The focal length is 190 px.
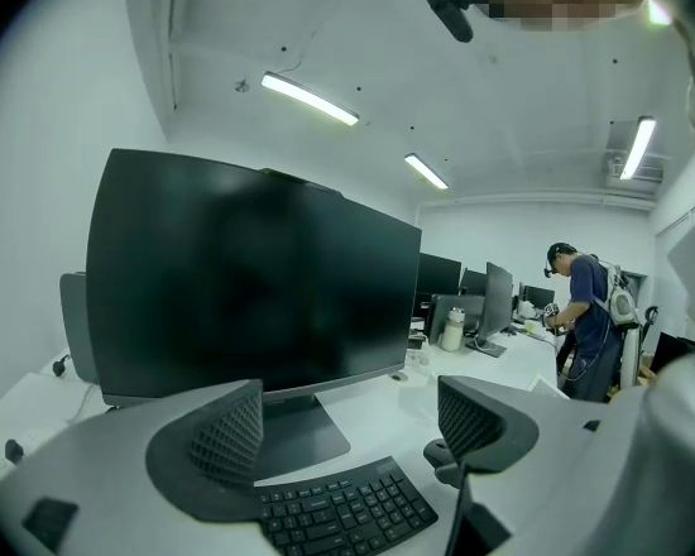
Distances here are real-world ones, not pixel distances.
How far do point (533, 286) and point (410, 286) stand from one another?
13.024ft

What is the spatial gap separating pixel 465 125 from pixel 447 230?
237.1 cm

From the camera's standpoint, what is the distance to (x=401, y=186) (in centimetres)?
437.6

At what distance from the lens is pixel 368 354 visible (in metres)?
0.344

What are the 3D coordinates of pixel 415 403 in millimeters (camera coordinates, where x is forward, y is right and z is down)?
(392, 161, 306)

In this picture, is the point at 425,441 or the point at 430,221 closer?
the point at 425,441

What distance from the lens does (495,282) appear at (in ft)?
2.419

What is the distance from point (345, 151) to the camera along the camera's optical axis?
339.5 cm

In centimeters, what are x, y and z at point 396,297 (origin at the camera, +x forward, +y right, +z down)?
(37.0, 9.7, 3.9)

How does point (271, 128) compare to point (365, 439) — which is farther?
point (271, 128)

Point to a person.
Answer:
[589, 321]

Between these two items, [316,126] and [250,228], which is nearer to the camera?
[250,228]

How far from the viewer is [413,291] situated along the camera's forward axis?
1.313 feet

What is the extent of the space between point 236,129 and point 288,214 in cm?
355.4

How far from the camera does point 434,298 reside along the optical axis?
0.863 meters

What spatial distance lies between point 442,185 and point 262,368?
13.092 feet

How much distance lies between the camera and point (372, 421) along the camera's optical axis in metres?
0.360

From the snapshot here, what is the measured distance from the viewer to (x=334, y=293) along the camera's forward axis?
296 millimetres
